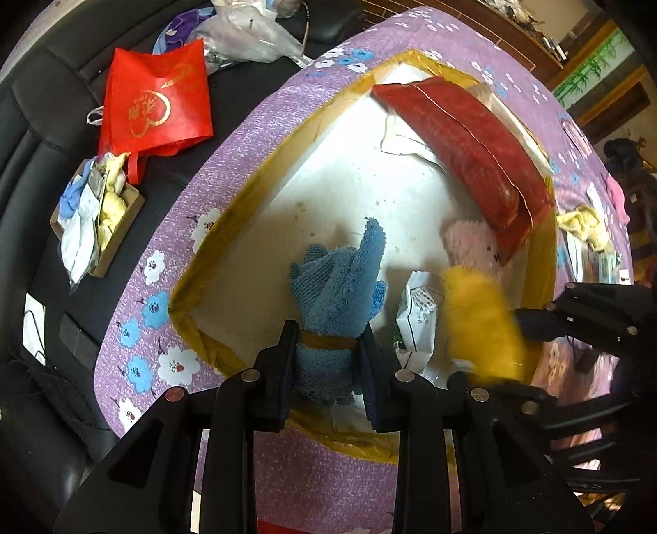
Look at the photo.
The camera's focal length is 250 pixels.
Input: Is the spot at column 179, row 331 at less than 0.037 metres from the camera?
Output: No.
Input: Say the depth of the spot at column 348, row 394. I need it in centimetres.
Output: 10.3 centimetres.
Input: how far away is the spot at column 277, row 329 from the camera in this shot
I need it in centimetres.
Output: 12.8 centimetres.
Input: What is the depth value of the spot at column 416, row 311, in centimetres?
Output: 12.2 centimetres.
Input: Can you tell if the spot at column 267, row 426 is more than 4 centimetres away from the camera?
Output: Yes.
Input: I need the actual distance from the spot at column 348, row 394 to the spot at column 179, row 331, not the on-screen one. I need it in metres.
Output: 0.077 metres.
